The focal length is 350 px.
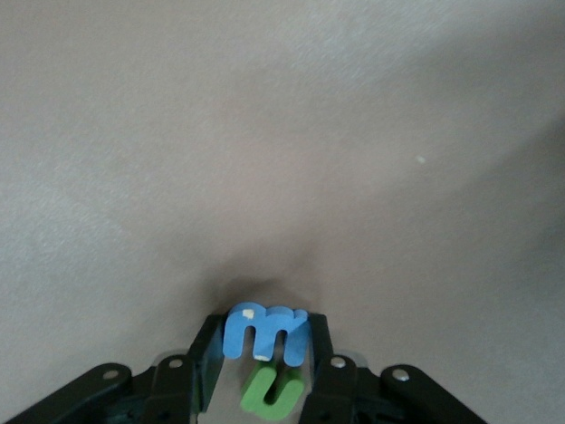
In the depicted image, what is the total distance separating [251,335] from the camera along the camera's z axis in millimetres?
159

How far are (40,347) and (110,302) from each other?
0.038 meters

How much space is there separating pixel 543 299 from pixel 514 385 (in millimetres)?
47

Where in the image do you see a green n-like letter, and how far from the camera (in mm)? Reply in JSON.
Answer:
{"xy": [289, 395], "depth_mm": 156}

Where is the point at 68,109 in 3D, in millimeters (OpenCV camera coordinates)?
(-83, -40, 137)

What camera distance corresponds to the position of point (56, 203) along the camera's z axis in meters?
0.143

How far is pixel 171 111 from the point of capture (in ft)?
0.457

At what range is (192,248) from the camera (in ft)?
0.491

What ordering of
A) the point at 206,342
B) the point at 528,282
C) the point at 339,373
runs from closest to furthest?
1. the point at 339,373
2. the point at 206,342
3. the point at 528,282

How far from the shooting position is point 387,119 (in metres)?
0.145

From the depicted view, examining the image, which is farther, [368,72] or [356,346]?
[356,346]

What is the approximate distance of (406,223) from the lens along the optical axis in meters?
0.154

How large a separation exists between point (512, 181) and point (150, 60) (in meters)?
0.161

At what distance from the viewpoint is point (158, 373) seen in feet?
0.364

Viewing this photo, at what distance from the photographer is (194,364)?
0.117 meters

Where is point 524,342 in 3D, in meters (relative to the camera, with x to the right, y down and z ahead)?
(0.119, 0.064, 0.169)

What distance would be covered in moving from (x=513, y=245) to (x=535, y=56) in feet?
0.269

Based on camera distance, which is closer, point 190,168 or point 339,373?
point 339,373
